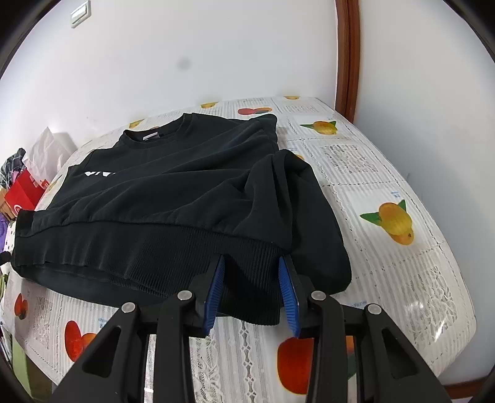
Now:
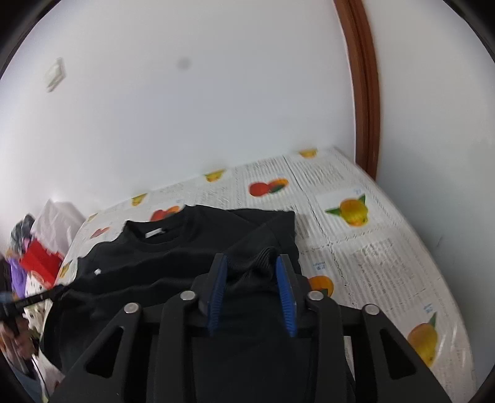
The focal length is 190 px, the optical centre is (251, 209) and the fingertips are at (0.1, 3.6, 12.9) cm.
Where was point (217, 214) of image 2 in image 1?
[211, 119]
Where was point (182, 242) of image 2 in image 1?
[177, 138]
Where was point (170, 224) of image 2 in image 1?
[166, 131]
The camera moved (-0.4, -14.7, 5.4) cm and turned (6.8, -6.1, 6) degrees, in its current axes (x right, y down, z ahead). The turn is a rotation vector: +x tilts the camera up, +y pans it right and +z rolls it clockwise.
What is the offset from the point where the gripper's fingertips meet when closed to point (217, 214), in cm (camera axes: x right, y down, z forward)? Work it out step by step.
In image 1: (211, 119)
Lens distortion: too large to triangulate
Estimated depth ≈ 33.0 cm
Right of the camera = (x - centre x) × depth / focal length = (217 - 251) × 33.0 / 190 = -5.9 cm
Down from the camera = (y - centre y) × depth / focal length = (214 - 209) × 33.0 / 190 = 0.9 cm
From the fingertips = (right, down, depth) - fingertips = (-5.9, 0.9, 33.0) - (0.1, 3.6, 12.9) = (-6.0, -2.7, 20.1) cm
Would the fingertips close on that exact spot? no
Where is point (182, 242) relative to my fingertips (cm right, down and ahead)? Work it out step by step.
In image 1: (177, 138)
Lens distortion: too large to triangulate
Estimated depth ≈ 30.7 cm
Right of the camera ≈ -11.8 cm
Down from the camera ≈ 5.6 cm
From the fingertips = (right, down, depth) - fingertips = (-11.8, 5.6, 30.7) - (0.1, 3.6, 12.9) = (-11.9, 2.0, 17.8) cm
Would the fingertips close on that exact spot? no
